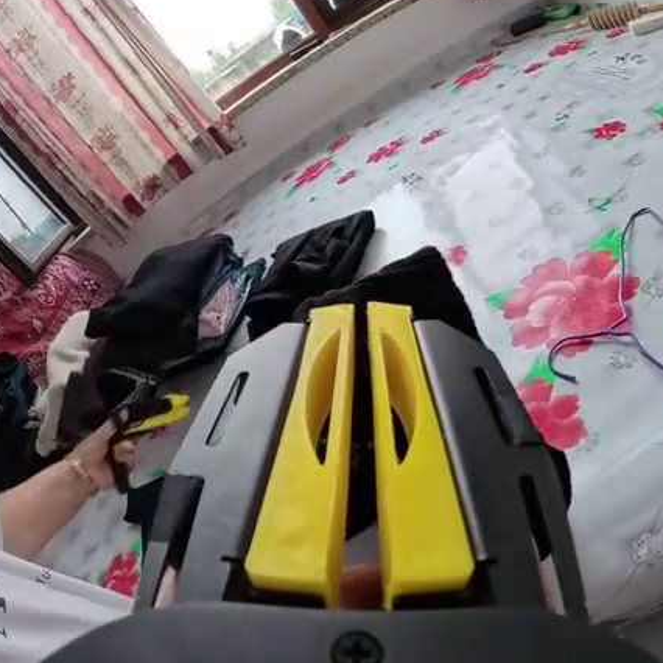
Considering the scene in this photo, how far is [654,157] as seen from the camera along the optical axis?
606 millimetres

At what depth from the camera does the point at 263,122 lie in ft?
5.904

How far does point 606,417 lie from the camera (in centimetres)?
40.9

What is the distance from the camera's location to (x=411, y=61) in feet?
5.531

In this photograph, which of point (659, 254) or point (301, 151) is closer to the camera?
point (659, 254)

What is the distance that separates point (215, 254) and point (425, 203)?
1.694 ft

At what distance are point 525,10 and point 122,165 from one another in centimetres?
199.4

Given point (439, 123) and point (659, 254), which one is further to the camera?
point (439, 123)

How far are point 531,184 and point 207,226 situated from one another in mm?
1545

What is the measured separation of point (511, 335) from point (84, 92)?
199.3 centimetres

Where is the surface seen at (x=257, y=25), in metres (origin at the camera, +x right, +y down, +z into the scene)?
(-0.358, -1.434, 1.746)

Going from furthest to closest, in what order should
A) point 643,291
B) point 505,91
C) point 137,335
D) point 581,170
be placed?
point 505,91 > point 137,335 > point 581,170 > point 643,291

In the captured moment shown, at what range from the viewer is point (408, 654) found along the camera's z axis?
0.148 feet

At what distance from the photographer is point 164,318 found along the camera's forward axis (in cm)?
87.2

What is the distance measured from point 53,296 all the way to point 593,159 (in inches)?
84.96

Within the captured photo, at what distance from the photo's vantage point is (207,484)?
0.242 ft

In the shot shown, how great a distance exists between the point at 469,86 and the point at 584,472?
1.430 m

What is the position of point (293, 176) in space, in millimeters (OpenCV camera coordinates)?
(-160, -637, 1731)

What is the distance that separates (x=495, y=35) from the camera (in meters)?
1.587

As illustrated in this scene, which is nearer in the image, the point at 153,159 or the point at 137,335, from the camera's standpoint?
the point at 137,335

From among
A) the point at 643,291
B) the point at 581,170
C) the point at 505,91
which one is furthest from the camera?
the point at 505,91

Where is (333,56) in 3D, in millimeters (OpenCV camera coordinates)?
(4, -1172, 1653)

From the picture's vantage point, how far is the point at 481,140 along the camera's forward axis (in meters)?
1.018
